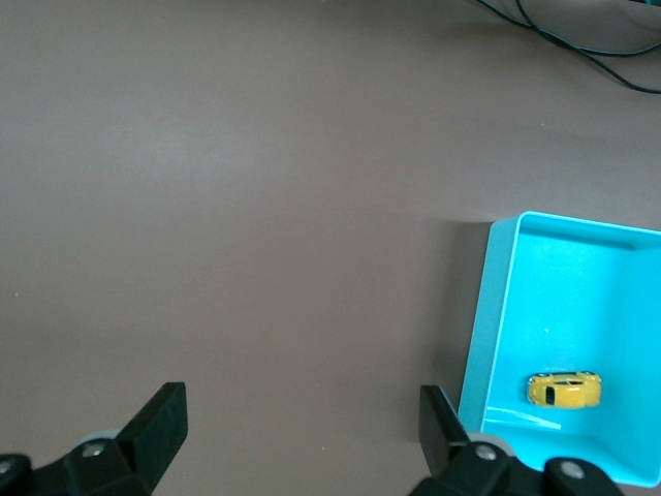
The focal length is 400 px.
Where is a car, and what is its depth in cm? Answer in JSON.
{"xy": [563, 391], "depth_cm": 56.6}
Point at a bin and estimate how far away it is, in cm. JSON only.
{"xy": [496, 309], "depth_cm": 51.5}
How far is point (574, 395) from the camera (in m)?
0.567
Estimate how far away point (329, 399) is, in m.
0.588
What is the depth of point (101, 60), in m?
0.558
